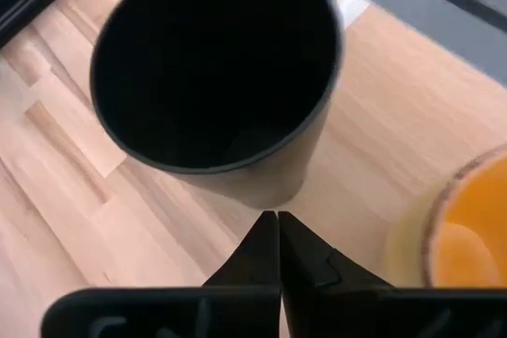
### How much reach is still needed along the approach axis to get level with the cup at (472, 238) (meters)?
0.047 meters.

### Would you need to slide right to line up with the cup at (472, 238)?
Yes.

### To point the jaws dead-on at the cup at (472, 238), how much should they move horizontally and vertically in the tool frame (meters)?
0.111 meters to the right; 0.038 meters down.

